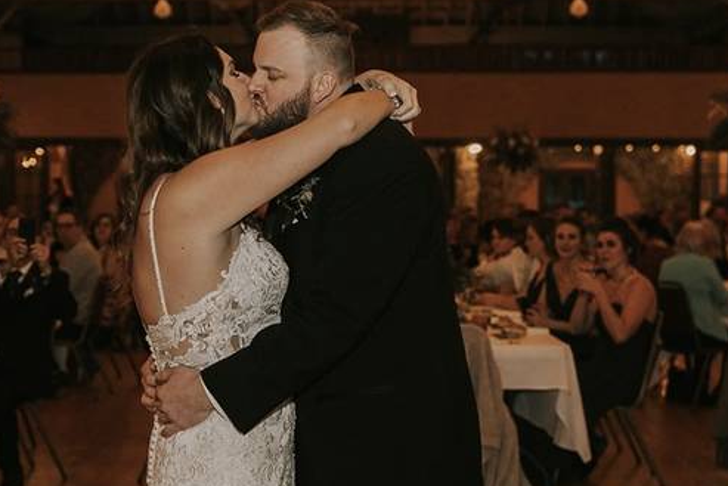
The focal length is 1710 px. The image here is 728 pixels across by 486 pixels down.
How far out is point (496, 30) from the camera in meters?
29.5

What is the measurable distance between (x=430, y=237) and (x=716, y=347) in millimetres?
8681

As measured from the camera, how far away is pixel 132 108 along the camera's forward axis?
2.64 m

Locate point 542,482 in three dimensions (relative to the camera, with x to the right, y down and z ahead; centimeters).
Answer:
(83, 112, 801)

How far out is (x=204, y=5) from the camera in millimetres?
29621

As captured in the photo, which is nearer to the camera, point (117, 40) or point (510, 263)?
point (510, 263)

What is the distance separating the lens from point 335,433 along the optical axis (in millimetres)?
2608

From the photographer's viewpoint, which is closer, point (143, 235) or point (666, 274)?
point (143, 235)

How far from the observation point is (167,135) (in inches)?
103

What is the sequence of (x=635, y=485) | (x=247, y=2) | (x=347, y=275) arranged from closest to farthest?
(x=347, y=275) → (x=635, y=485) → (x=247, y=2)

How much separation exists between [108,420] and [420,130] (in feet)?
54.8

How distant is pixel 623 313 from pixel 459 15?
2210 centimetres

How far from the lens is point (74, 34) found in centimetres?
2985

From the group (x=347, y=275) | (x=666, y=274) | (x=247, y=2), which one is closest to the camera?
(x=347, y=275)

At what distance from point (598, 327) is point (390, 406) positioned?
579 cm

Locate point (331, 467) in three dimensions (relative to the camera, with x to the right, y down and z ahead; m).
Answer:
(-0.05, 0.34, 2.61)

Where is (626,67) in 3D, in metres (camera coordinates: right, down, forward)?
(4.16, -2.78, 27.19)

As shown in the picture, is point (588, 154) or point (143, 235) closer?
point (143, 235)

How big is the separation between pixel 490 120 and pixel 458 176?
1.06m

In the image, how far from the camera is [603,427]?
1035 cm

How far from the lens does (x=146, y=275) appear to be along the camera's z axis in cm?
269

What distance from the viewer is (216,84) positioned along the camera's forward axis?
8.60ft

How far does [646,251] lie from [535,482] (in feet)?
17.7
